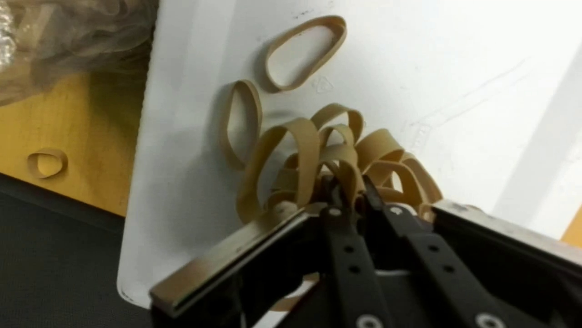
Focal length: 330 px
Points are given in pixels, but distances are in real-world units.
Question: How far is the point at <560, 258> away from the point at <13, 258>? Roughly is fine.
Answer: 45 centimetres.

Question: what depth is the point at <427, 39> at
Roughly is fine.
Answer: 19 centimetres.

Question: please estimate depth for the point at <346, 24>
Roughly is fine.
Answer: 19 centimetres.

Question: Determine whether the point at <527, 29> is positioned at a distance of less than 10 centimetres from the camera. Answer yes or no.
Answer: No.

Question: Of the point at <560, 258> and the point at <13, 258>, which sits deeper in the scene?
Answer: The point at <13, 258>.

Question: Is the point at <69, 93> more remote from the camera than the point at <448, 17>? Answer yes or no.
Answer: Yes.

Question: How long would a straight line from the point at <346, 24> to the point at <448, 17> be? Roughly is fine.
Answer: 6 centimetres.

